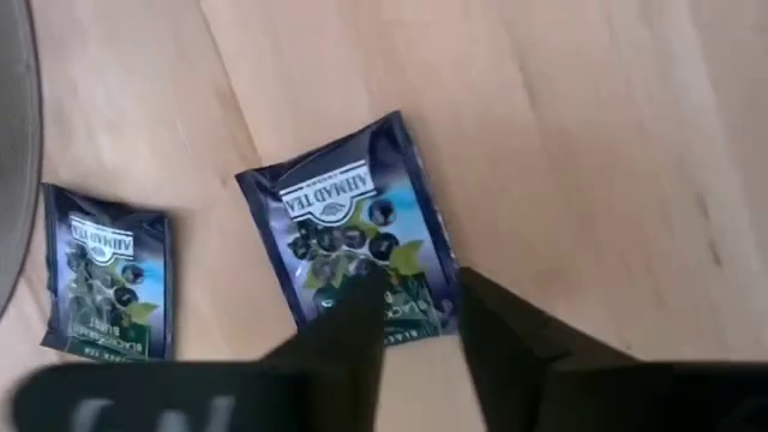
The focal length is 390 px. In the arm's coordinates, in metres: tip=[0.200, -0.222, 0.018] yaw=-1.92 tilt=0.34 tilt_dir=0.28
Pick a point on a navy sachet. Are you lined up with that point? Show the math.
Navy sachet: pixel (349, 234)
Spot straight below the gripper: (430, 271)
Gap right in the picture ≈ -0.028 m
Gap up in the picture ≈ 0.012 m
Picture right, in the arm's axes = (cos(yaw), sin(yaw)) = (cos(-1.92), sin(-1.92)) = (-0.342, -0.940)
Picture up, in the arm's axes = (-sin(yaw), cos(yaw)) = (0.940, -0.342)
Move = gap right × picture right + gap up × picture up = -0.028 × (-0.342, -0.940) + 0.012 × (0.940, -0.342) = (0.021, 0.022) m
New position = tip + move = (0.200, -0.222) + (0.021, 0.022) = (0.221, -0.200) m
Length of the move = √(0.021² + 0.022²) = 0.030 m
Lined up (within 0.02 m)? 0.030 ≥ 0.02, so no
